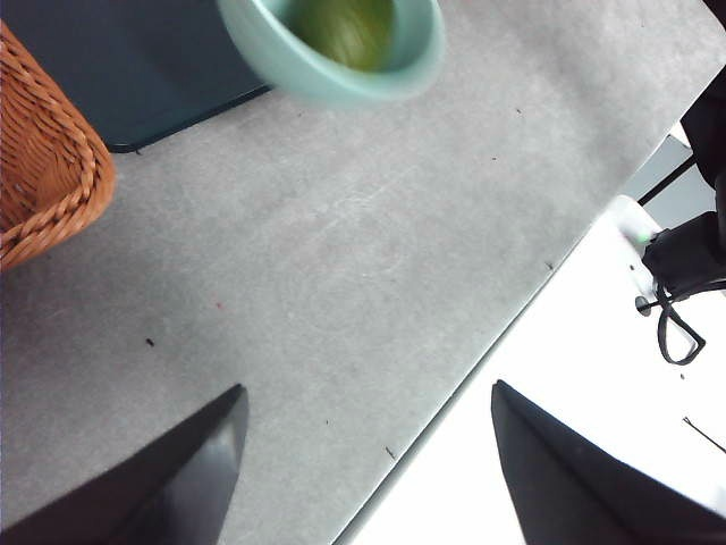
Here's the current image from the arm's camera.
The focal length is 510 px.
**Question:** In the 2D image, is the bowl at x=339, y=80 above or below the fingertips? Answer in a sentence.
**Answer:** The bowl at x=339, y=80 appears above the fingertips in the 2D image.

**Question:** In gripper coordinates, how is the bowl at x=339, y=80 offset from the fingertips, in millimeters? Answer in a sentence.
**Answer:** It's 15 millimeters left, 71 millimeters up and 143 millimeters forward in the gripper's frame.

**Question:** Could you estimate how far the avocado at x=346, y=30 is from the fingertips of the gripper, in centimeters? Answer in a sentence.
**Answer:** The avocado at x=346, y=30 is located 21.4 centimeters from the end effector's fingertips.

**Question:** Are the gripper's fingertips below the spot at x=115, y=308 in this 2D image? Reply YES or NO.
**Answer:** YES.

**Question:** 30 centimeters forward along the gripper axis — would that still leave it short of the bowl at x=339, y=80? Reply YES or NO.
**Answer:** NO

